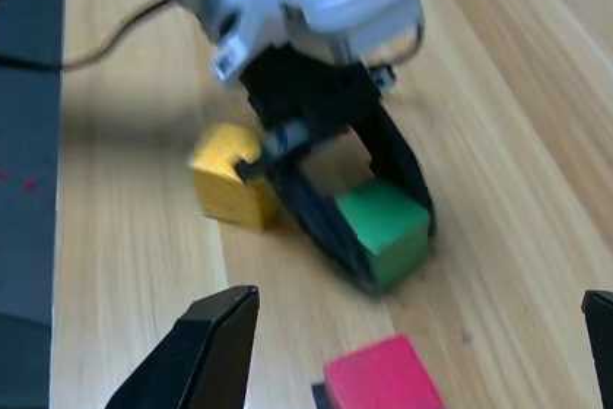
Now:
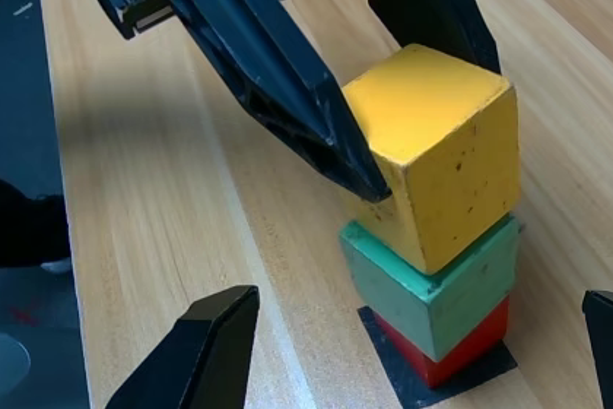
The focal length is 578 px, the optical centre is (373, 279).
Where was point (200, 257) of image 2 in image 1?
[178, 302]
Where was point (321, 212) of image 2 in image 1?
[297, 281]
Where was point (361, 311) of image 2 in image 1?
[317, 386]
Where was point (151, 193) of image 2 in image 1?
[140, 227]
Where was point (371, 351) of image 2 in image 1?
out of view
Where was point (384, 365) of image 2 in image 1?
out of view
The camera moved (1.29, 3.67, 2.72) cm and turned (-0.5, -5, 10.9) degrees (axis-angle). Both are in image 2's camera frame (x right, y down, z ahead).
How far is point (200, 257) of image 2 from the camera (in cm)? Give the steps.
In image 1: (178, 302)
Lens distortion: small
With the camera's turn undone = (178, 302) rotated by (0.5, 5, -10.9) degrees = (240, 327)
Parallax in y = 327 - 257 = 70 px
Pixels from centre = 327 - 279 = 48 px
Depth = (focal length * move down - pixels from centre * move ahead) / parallax = (578 * 3.67 - 48 * 2.72) / 70 = (2121.26 - 130.56) / 70 = 1990.7 / 70 = 28.4 cm
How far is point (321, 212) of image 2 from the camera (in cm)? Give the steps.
In image 1: (297, 281)
Lens distortion: small
With the camera's turn undone = (297, 281) rotated by (0.5, 5, -10.9) degrees = (349, 285)
Parallax in y = 285 - 212 = 73 px
Pixels from centre = 285 - 279 = 6 px
Depth = (focal length * move down - pixels from centre * move ahead) / parallax = (578 * 3.67 - 6 * 2.72) / 73 = (2121.26 - 16.32) / 73 = 2104.94 / 73 = 28.8 cm
